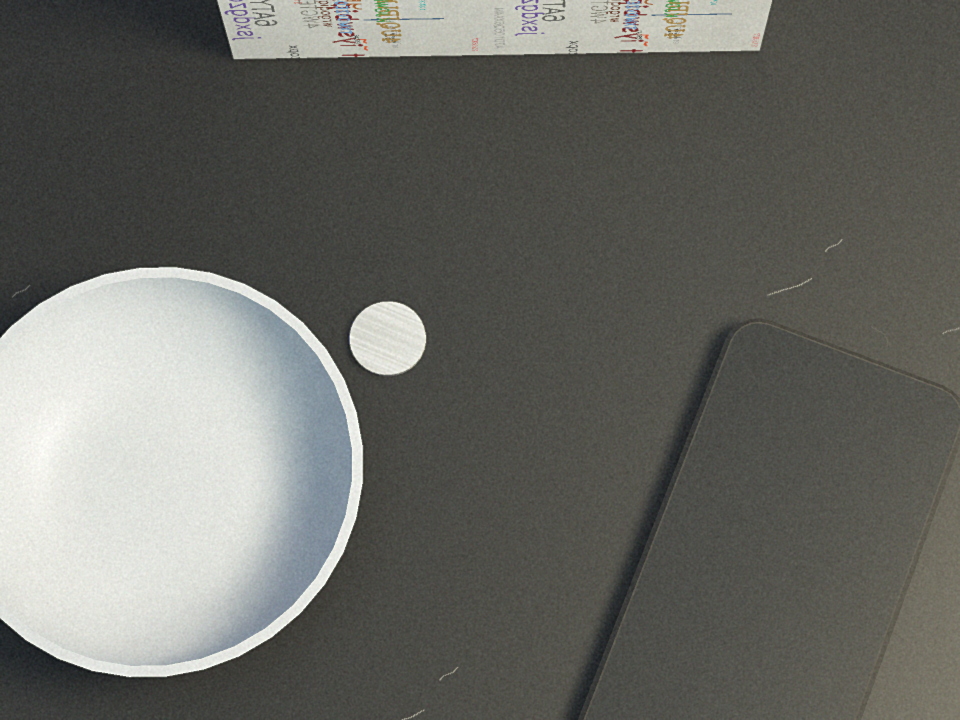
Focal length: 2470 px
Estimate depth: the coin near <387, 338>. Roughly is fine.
731 millimetres.
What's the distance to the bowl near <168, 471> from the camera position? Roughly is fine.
719 millimetres.
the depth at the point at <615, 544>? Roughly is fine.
716 millimetres.
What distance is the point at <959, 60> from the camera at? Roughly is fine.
755 millimetres.
